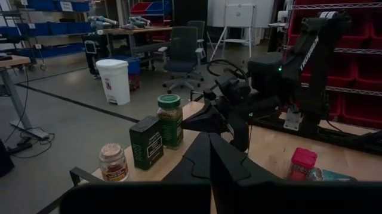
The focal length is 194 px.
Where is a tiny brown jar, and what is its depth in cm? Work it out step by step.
Location: (112, 163)
Edges: (100, 162), (126, 161)
Span in pixels = sqrt((126 - 100)^2 + (162 - 161)^2) = 26 px
Real span ≈ 4.1 cm
Distance = focal length * real span / span in pixels = 194 * 4.1 / 26 = 30.6 cm
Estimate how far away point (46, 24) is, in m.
4.525
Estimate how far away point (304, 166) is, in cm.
44.2
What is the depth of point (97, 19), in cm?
349.0
